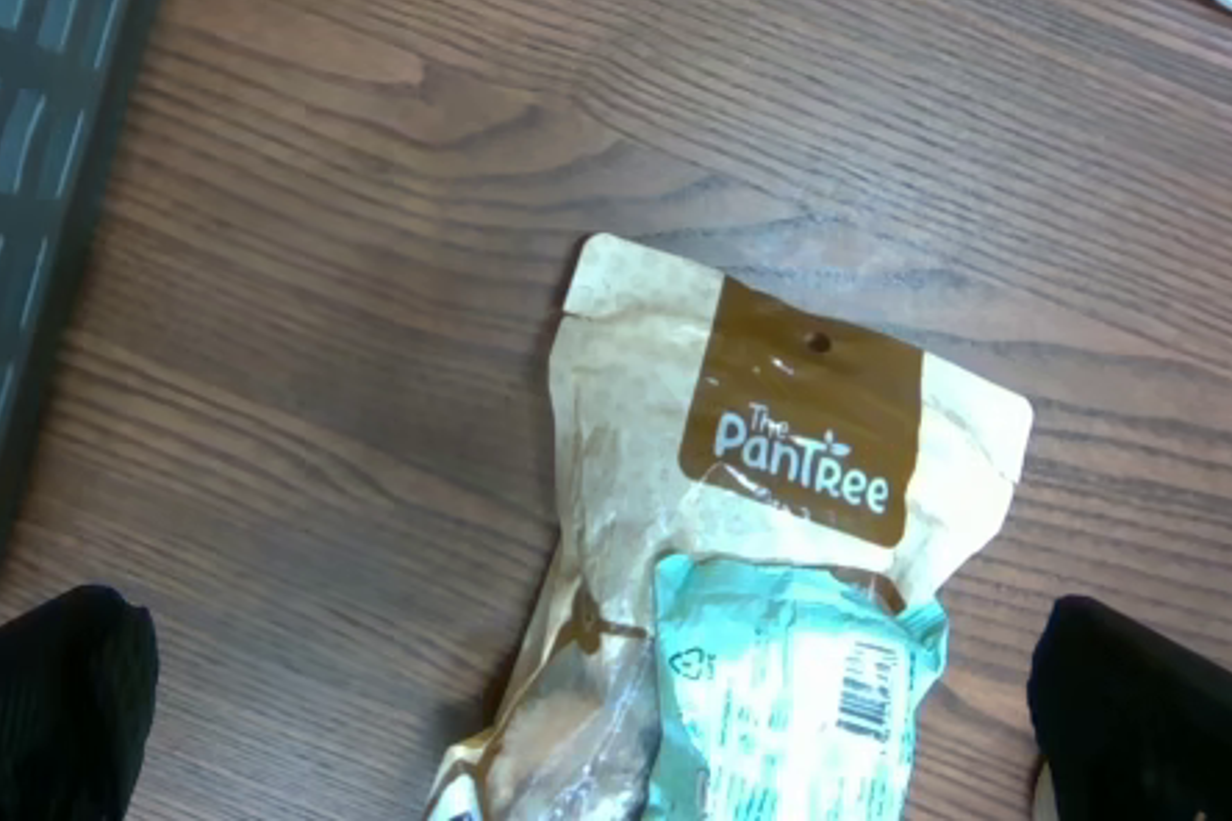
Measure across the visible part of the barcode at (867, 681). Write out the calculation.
Real size ≈ 2.3 cm
Opposite edges: (862, 734), (872, 646)
Apparent size = √((872 − 862)² + (734 − 646)²) = 89 px
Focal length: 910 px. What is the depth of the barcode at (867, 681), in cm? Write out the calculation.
Distance from the camera = focal length × real size / apparent size = 910 × 2.3 / 89 = 23.5 cm
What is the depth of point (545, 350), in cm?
29.0
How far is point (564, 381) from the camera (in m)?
0.265
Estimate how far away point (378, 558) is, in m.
0.293
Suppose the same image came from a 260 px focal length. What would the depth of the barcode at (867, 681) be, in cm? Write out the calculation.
Distance from the camera = focal length × real size / apparent size = 260 × 2.3 / 89 = 6.7 cm
